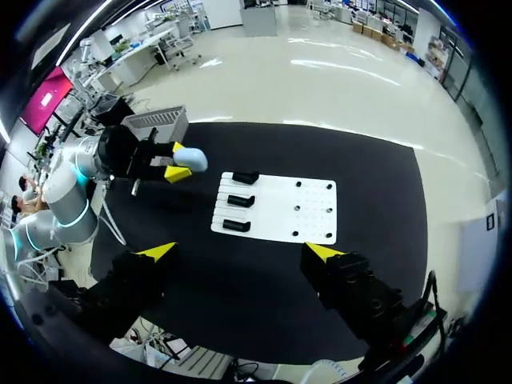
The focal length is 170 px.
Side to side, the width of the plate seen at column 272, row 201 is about 0.157 m.
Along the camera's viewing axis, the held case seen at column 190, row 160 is 0.235 m out.
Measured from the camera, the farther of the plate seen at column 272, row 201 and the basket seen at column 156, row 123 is the basket.
